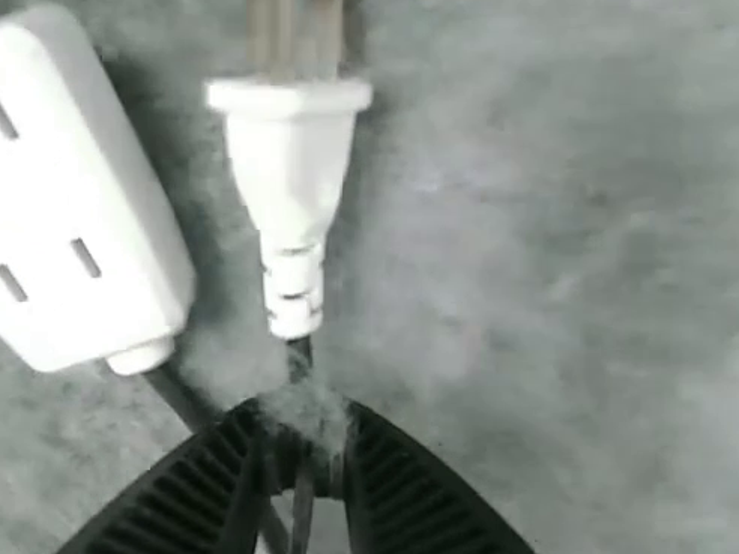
<question>Work out how far the white socket block located at (35, 191) is from the camera's viewpoint. Use mm.</question>
<answer>93</answer>
<question>Give me the depth of the white two-prong plug located at (290, 150). Use mm.</question>
<answer>94</answer>
<question>How far does the camera sit from the point at (371, 322) (mm)?</question>
<answer>132</answer>
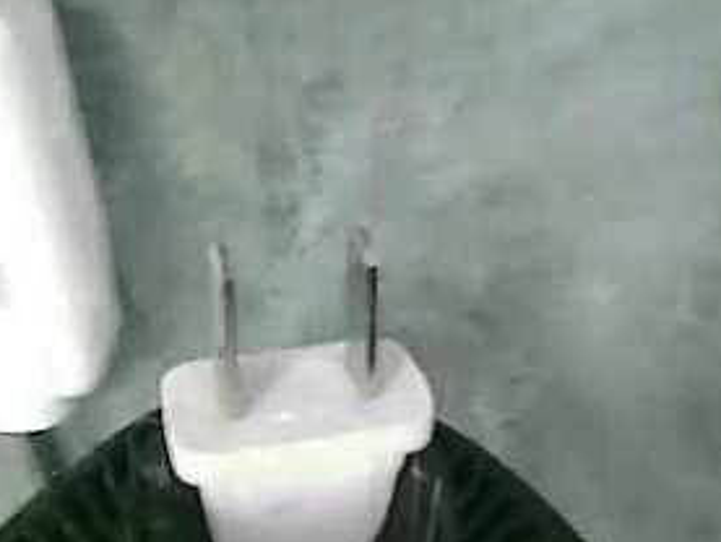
<question>Work out how far the two-prong plug located at (295, 423) is from the camera's viewpoint. Use mm.</question>
<answer>119</answer>
<question>Give me the depth of the point at (298, 415). Use mm.</question>
<answer>120</answer>
<question>How far does the camera sit from the point at (167, 37) (mm)?</question>
<answer>152</answer>
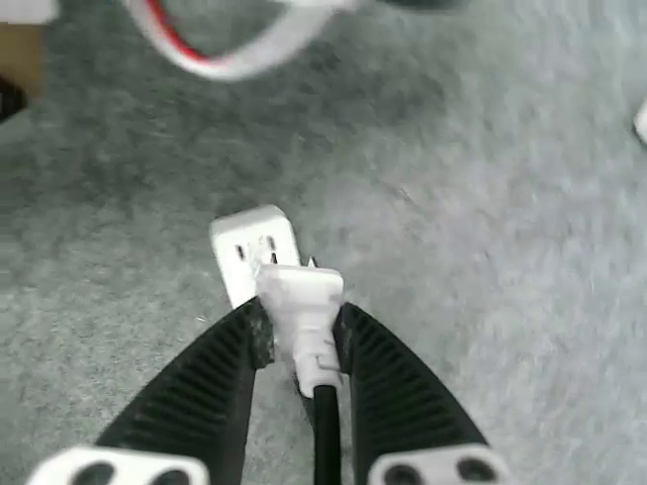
<question>Work out how far the white plug located at (300, 297) is from the camera's viewpoint. Use mm.</question>
<answer>124</answer>
<question>Give me the depth of the small white outlet located at (248, 254). Use mm.</question>
<answer>187</answer>
<question>How far does the camera sit from the point at (31, 200) (mm)?</question>
<answer>176</answer>
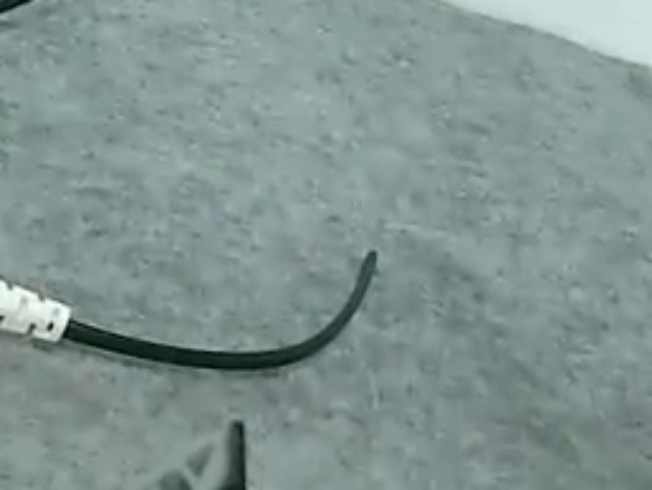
<question>Work out how far the point at (253, 354) is from the camera's viewpoint. Use mm.</question>
<answer>252</answer>
<question>Give me the depth of the point at (276, 276). Use mm.</question>
<answer>283</answer>
<question>How far does the camera sit from the point at (281, 296) (mm)?</question>
<answer>278</answer>
